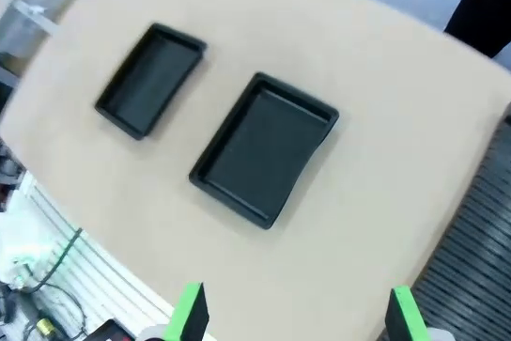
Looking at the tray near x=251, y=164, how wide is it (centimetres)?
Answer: 13.1
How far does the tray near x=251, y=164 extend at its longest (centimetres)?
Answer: 18.7
